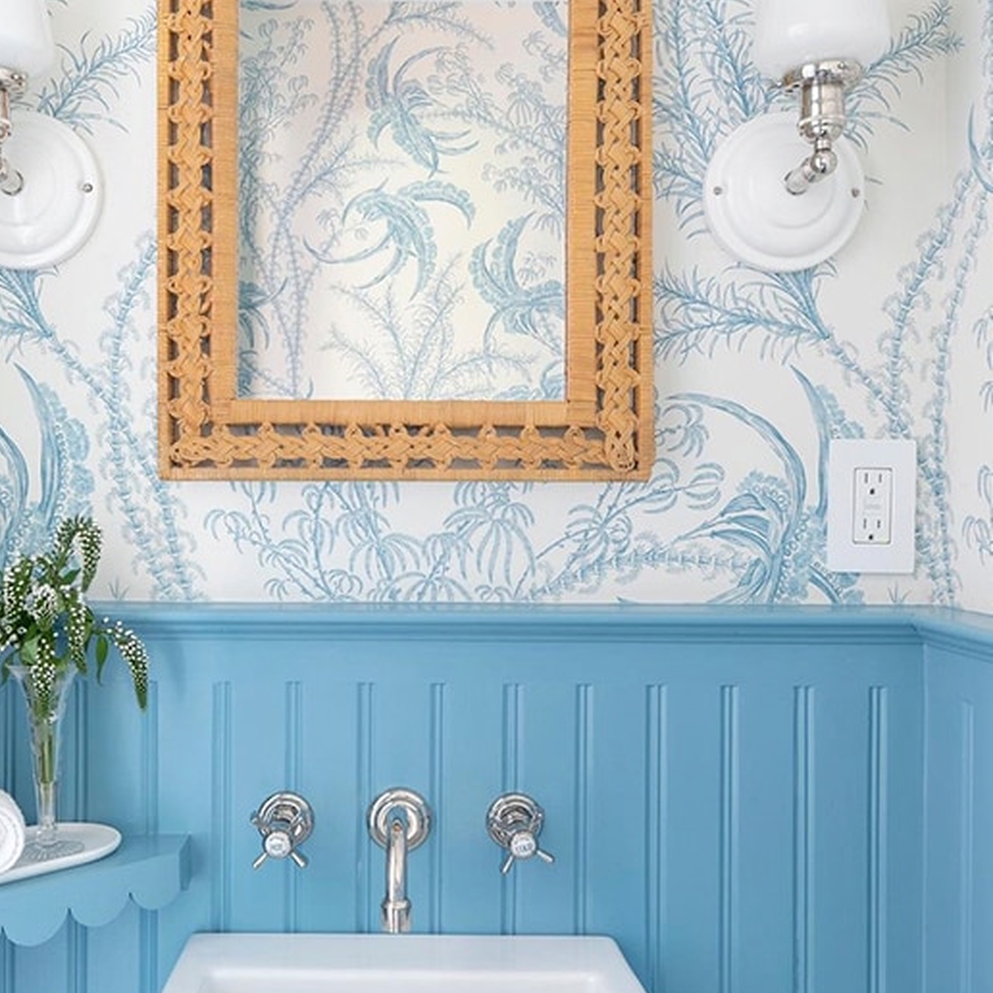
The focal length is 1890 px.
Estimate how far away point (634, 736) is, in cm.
159.9
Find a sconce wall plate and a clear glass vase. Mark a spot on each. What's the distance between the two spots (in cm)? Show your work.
Sconce wall plate: pixel (774, 208), depth ≈ 161.4 cm
Clear glass vase: pixel (47, 761), depth ≈ 153.6 cm
Offset in the image plane ≈ 76.2 cm
Depth offset = 161.4 − 153.6 = 7.8 cm
Total distance = √(offset in the image plane² + depth offset²) = √(76.2² + 7.8²) = 76.6 cm
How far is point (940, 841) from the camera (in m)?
1.575
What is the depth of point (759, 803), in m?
1.596
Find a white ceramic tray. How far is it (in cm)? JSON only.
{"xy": [31, 866], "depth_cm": 148.6}
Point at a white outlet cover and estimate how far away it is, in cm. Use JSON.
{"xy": [847, 507], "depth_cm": 162.4}
